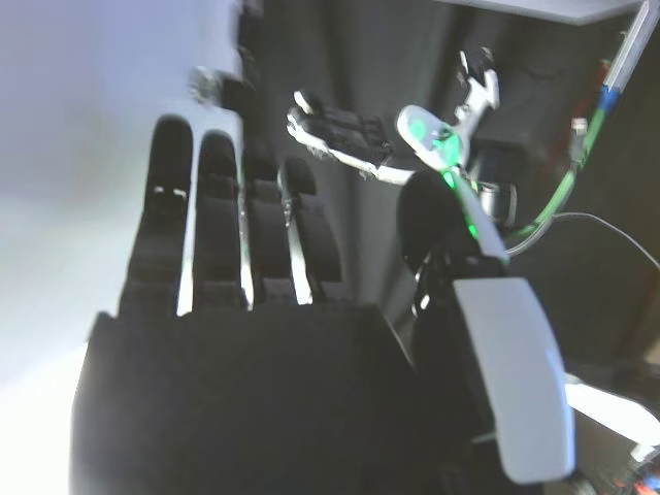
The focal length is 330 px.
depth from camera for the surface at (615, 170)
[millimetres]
701

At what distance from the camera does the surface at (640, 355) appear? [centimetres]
100.9

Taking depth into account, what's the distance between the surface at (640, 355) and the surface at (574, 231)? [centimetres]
59.4

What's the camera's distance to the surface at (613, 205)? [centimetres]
74.7

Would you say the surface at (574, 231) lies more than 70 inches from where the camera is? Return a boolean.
False

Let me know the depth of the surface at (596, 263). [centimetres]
83.4

